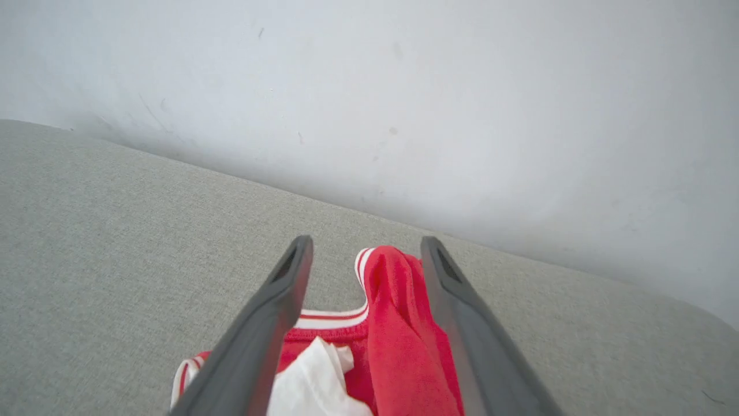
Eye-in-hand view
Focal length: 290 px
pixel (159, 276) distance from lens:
23.7 centimeters
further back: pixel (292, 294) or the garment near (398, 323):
The garment near (398, 323)
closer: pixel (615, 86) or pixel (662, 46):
Pixel (662, 46)
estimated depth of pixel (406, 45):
24.9 centimeters
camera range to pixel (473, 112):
27.8 centimeters
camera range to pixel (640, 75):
21.0 centimeters
